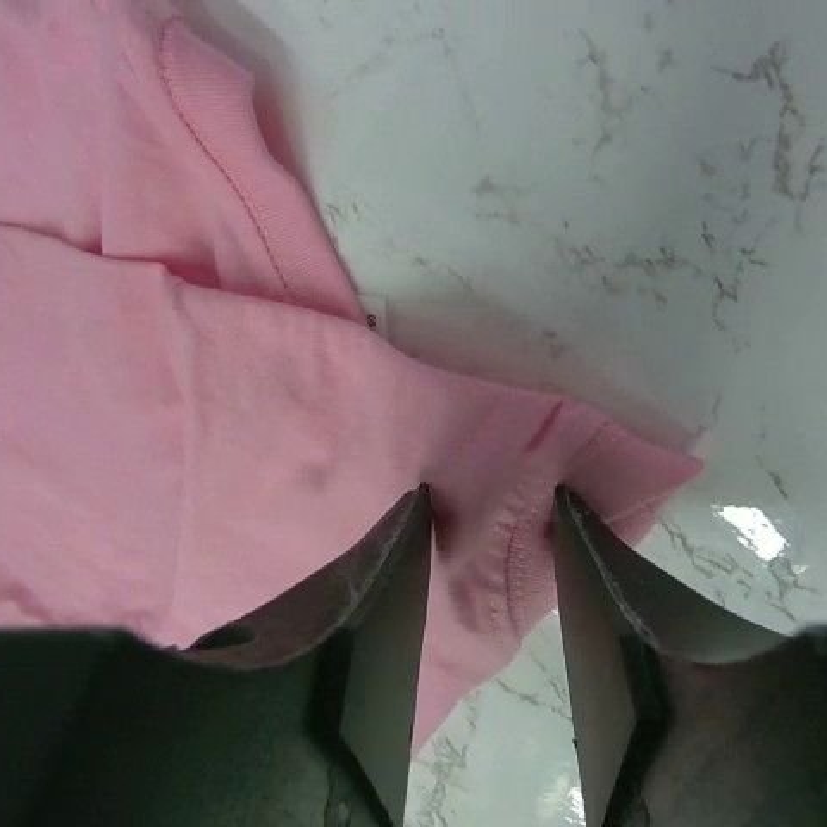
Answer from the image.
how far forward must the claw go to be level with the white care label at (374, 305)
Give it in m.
0.043 m in the pointing direction.
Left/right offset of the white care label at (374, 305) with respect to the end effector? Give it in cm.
2.7 cm to the left or so.
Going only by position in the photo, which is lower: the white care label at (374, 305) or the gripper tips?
The gripper tips are lower in the photo.
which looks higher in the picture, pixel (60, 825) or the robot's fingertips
In the picture, the robot's fingertips appear higher than pixel (60, 825).
